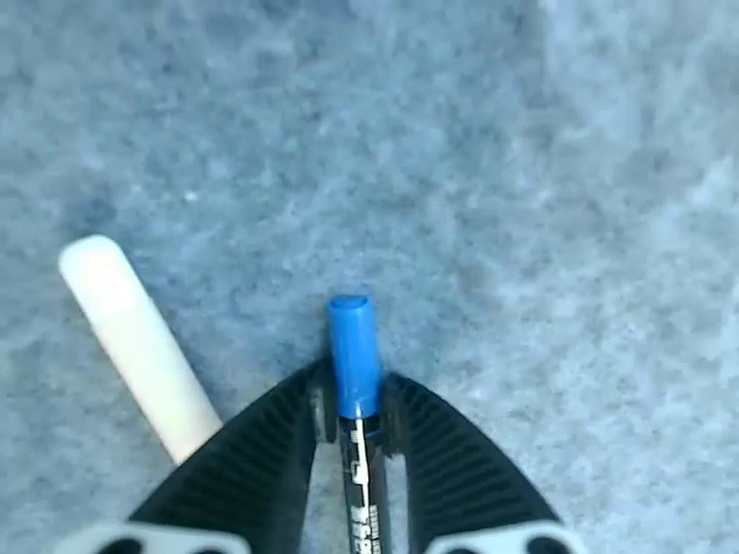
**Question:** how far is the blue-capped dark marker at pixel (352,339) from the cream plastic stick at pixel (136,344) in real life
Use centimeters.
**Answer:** 5.1

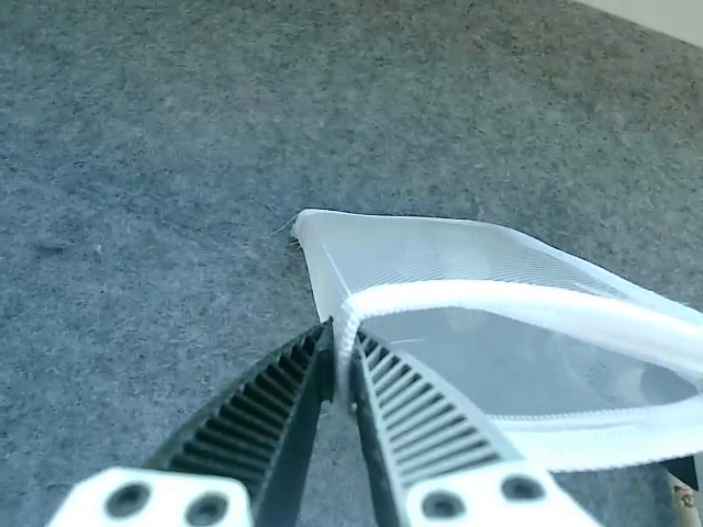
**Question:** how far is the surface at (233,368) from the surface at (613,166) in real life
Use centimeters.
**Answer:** 29.6

